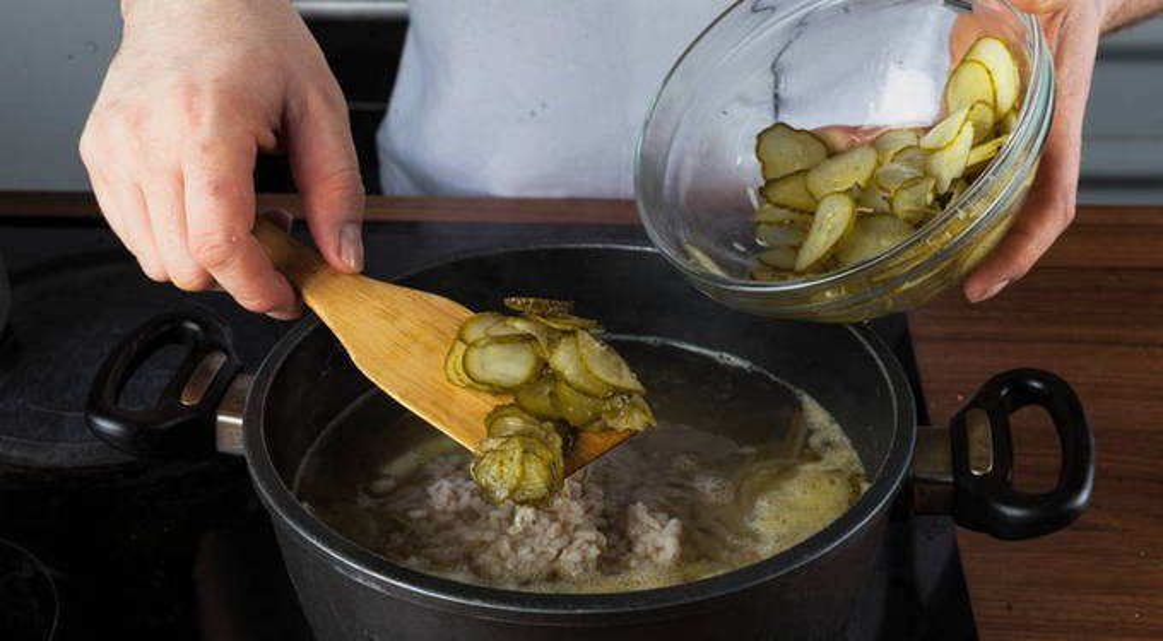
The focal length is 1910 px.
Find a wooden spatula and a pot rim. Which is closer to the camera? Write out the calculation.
Wooden spatula: pixel (402, 344), depth ≈ 76.2 cm
Pot rim: pixel (561, 602), depth ≈ 63.0 cm
Compare the depths: 63.0 < 76.2
Closer: pot rim
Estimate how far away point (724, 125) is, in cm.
80.6
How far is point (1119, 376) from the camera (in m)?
0.900
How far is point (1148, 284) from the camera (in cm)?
95.8
